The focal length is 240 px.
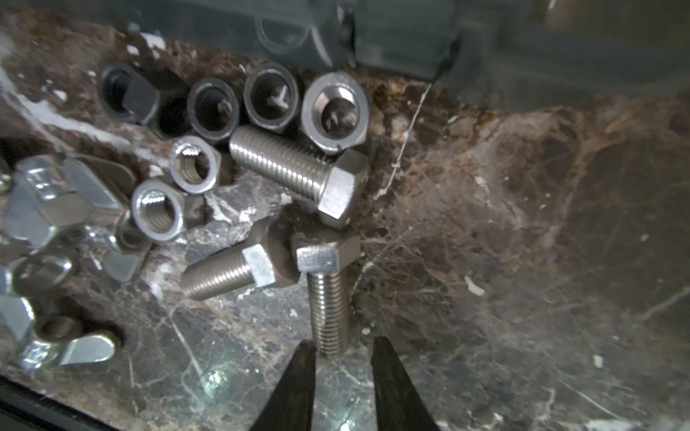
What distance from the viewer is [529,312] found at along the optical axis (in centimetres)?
9.8

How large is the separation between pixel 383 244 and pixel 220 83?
0.273 ft

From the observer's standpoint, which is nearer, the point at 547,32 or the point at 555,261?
the point at 547,32

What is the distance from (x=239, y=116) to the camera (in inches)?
3.45

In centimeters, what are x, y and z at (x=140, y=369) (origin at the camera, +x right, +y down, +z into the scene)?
(-10.9, 7.8, 12.9)

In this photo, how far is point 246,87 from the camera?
0.278 ft

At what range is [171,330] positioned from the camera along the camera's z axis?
122 mm

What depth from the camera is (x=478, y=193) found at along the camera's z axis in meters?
0.09

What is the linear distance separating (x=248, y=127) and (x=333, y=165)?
0.04m

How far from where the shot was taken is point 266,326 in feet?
0.38

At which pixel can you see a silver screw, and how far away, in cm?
(328, 298), 9.3 cm

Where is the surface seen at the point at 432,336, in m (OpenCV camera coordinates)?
(0.038, 0.050, 0.105)

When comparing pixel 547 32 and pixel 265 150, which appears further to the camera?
pixel 265 150

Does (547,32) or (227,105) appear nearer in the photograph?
(547,32)

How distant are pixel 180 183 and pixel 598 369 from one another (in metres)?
0.18

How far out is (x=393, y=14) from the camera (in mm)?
45

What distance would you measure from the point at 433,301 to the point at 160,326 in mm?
133

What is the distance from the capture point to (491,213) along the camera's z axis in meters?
0.09
